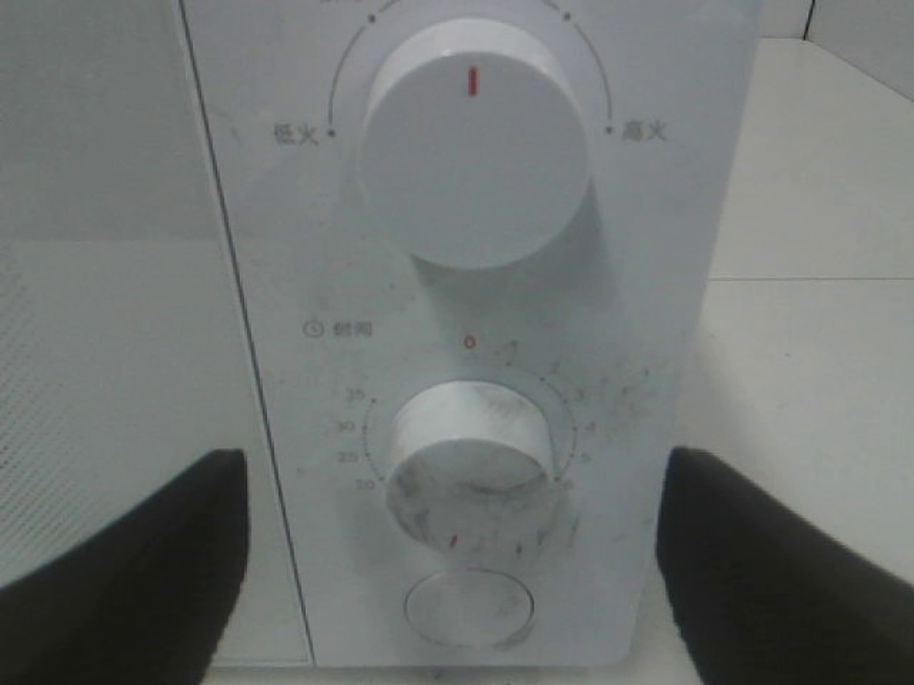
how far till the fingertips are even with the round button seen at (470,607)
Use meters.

0.058 m or so.

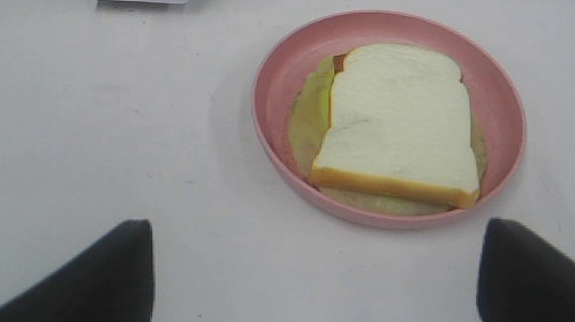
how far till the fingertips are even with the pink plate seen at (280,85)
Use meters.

0.340 m or so.

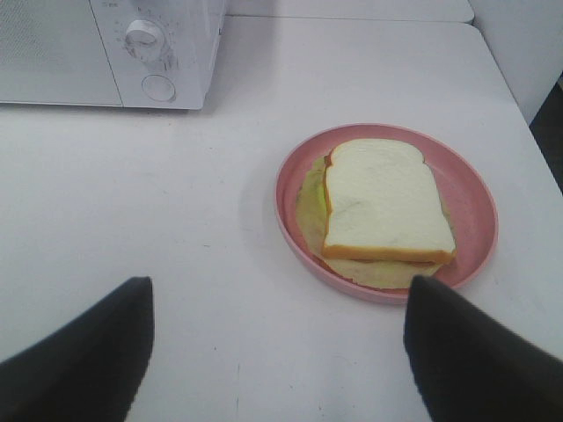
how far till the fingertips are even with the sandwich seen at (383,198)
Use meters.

0.265 m or so.

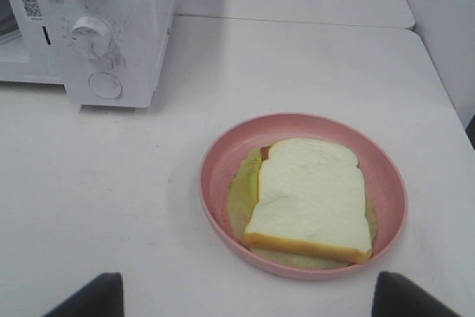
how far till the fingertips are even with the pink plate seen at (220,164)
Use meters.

0.345 m or so.

